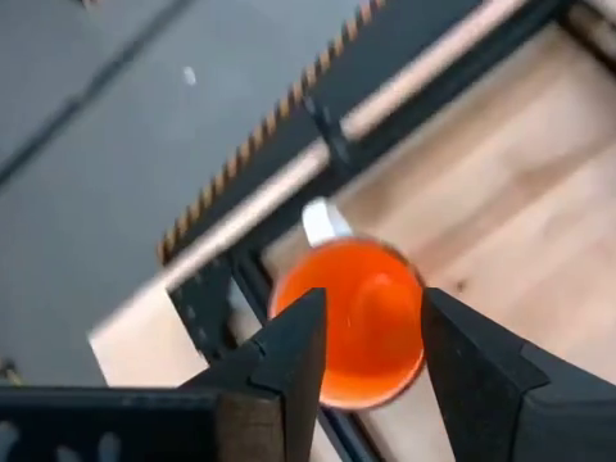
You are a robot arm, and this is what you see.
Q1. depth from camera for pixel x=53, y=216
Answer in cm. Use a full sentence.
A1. The distance between the lens and pixel x=53, y=216 is 167.8 cm.

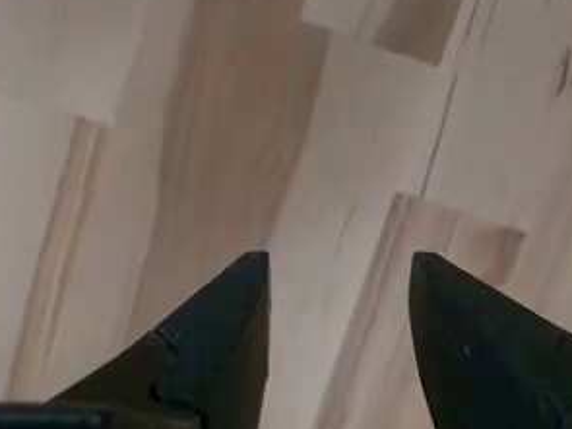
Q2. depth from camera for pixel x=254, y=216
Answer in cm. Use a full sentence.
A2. The distance between the lens and pixel x=254, y=216 is 19.7 cm.

